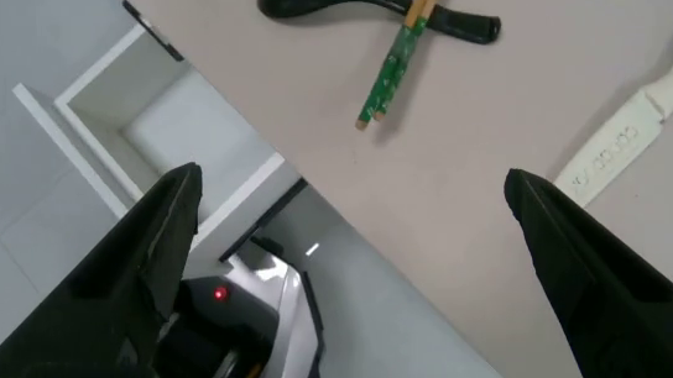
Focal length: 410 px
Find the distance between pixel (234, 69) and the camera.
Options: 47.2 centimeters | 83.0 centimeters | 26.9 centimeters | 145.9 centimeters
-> 26.9 centimeters
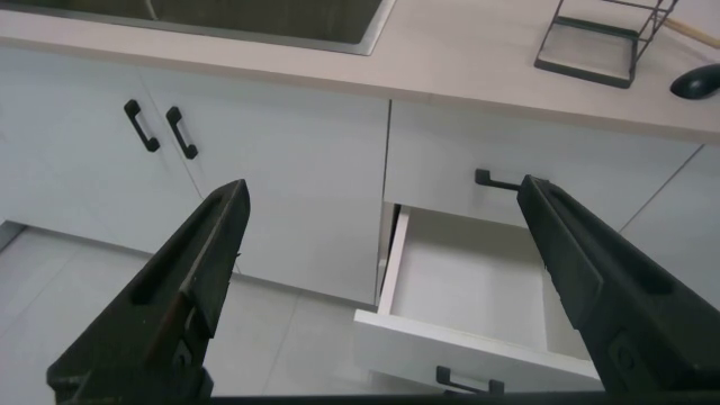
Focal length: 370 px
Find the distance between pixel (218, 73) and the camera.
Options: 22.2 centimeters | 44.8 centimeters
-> 44.8 centimeters
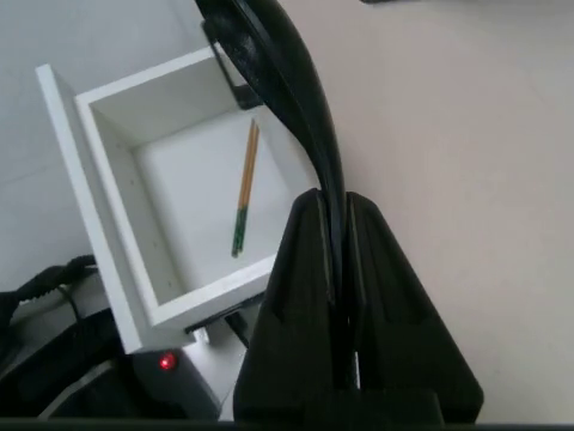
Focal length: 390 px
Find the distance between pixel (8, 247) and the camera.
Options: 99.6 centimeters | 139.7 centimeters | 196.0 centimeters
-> 99.6 centimeters
